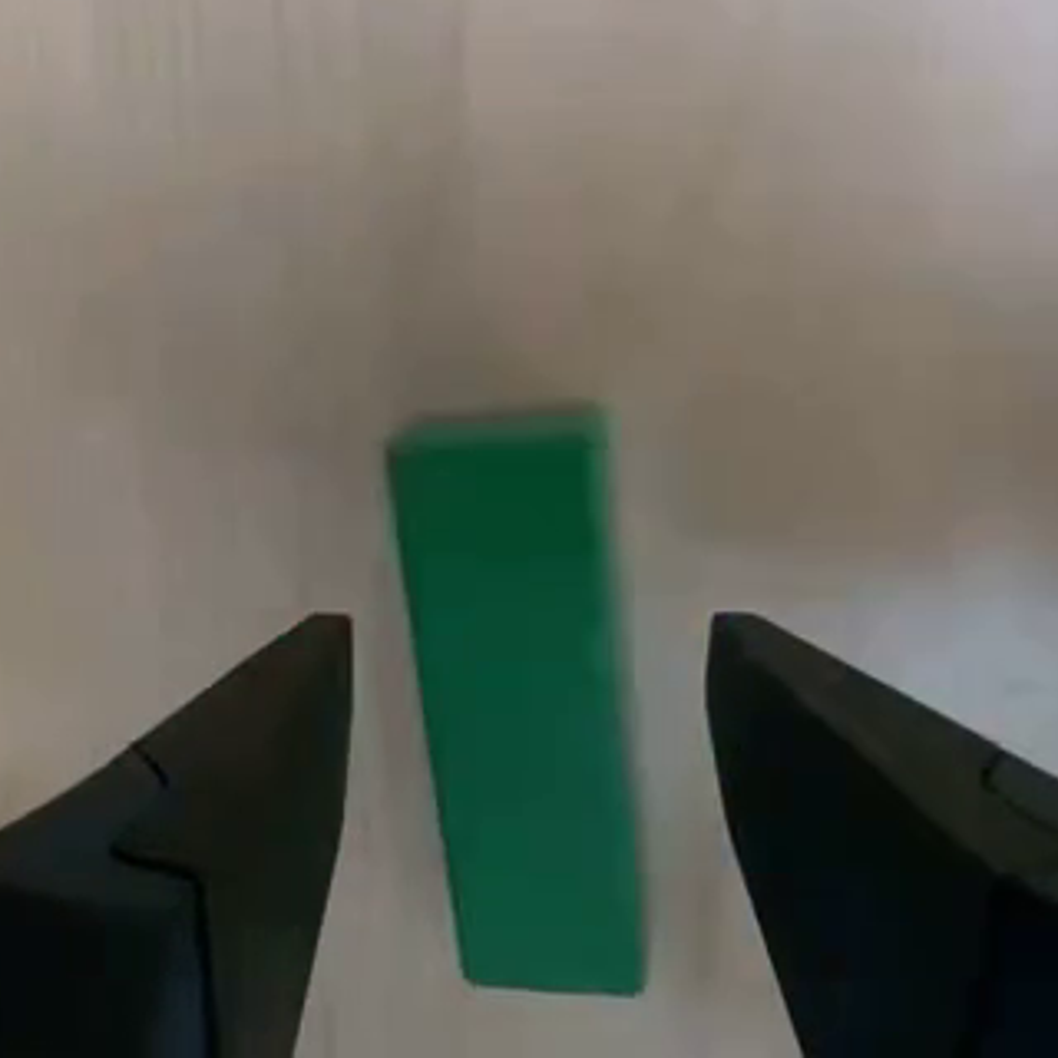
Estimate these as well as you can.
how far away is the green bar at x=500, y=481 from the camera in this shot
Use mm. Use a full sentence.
The depth of the green bar at x=500, y=481 is 118 mm.

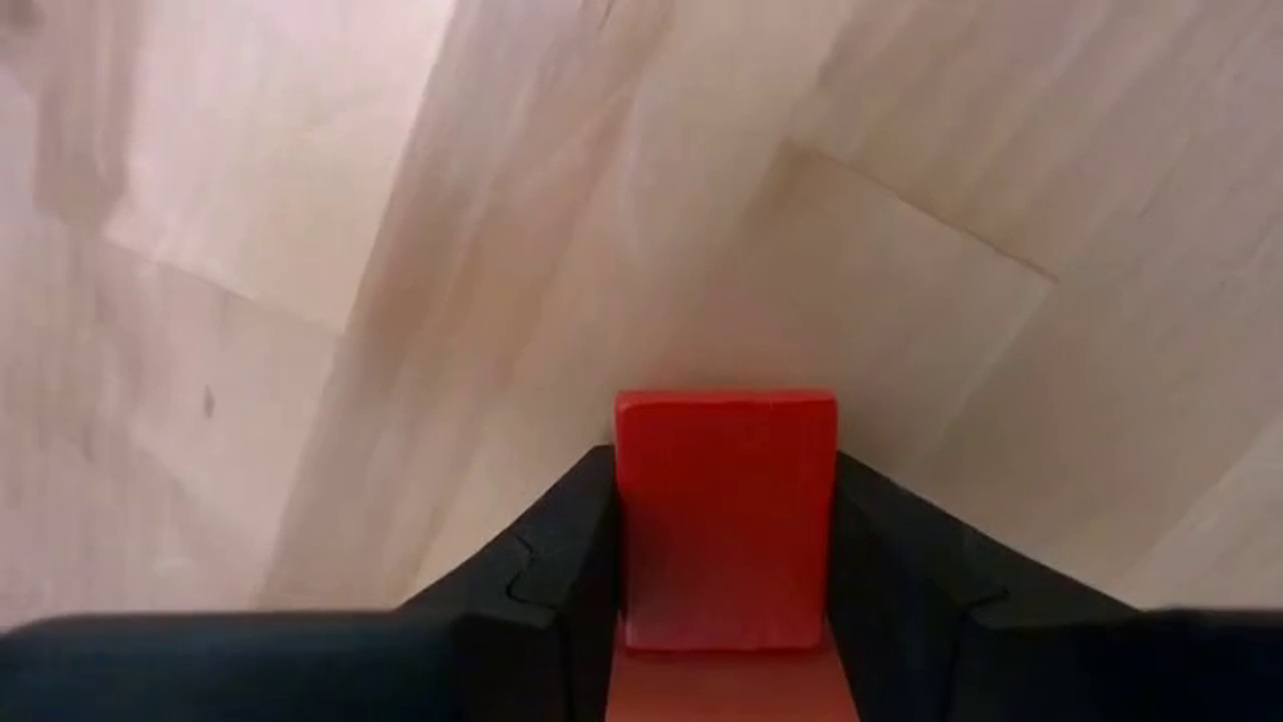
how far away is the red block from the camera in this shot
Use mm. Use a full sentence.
The depth of the red block is 85 mm.

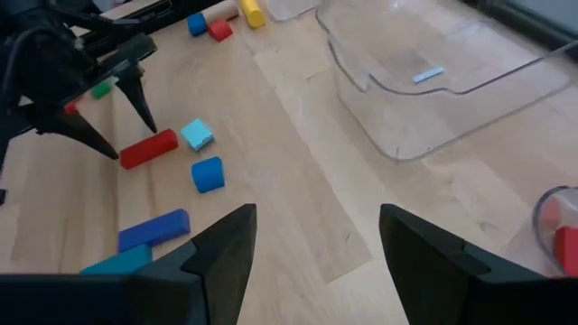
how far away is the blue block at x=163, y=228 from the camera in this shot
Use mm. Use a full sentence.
The depth of the blue block at x=163, y=228 is 307 mm.

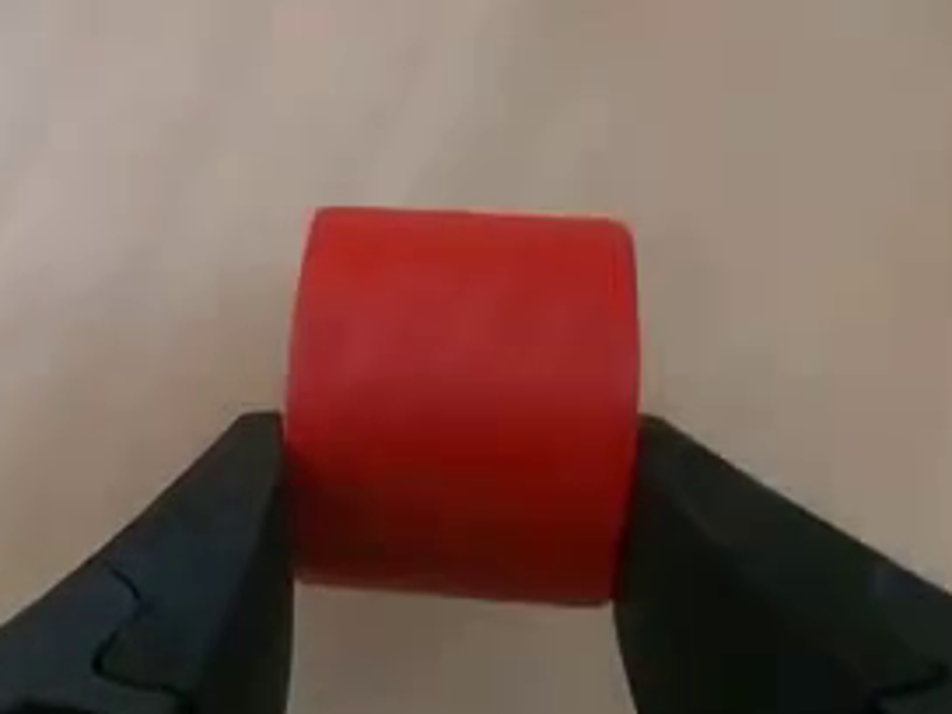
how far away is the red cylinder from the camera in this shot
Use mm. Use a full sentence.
The depth of the red cylinder is 93 mm.

